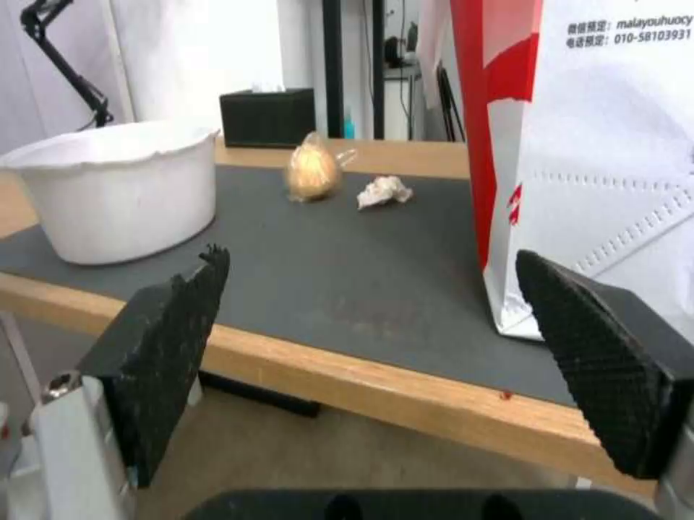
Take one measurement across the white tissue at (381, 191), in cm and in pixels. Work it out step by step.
Actual span ≈ 7.2 cm
Edges: (358, 195), (406, 187)
Span in the image = √((406 − 358)² + (195 − 187)²) = 49 px
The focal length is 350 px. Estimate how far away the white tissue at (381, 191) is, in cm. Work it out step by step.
Distance from the camera = focal length × actual span ÷ span in the image = 350 × 7.2 ÷ 49 = 51.4 cm
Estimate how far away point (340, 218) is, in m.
0.48
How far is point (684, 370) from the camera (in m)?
0.07
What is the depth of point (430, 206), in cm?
50.1
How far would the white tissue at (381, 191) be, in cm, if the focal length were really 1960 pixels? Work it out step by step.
Distance from the camera = focal length × actual span ÷ span in the image = 1960 × 7.2 ÷ 49 = 288.0 cm
